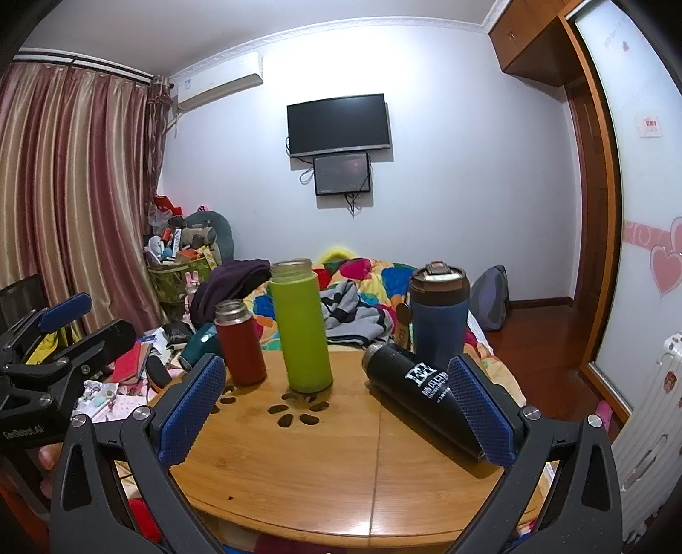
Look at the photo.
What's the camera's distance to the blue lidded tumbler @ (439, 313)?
30.3 cm.

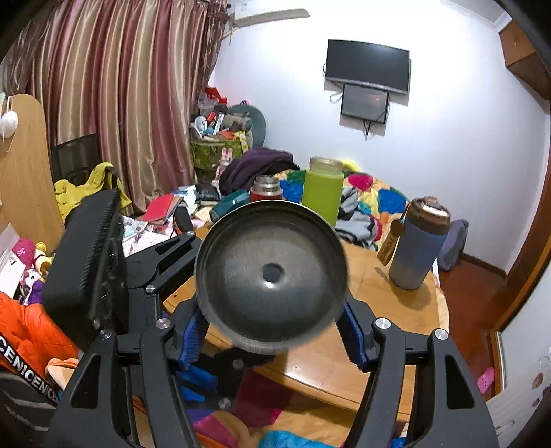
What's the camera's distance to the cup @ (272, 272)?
10.0 cm.

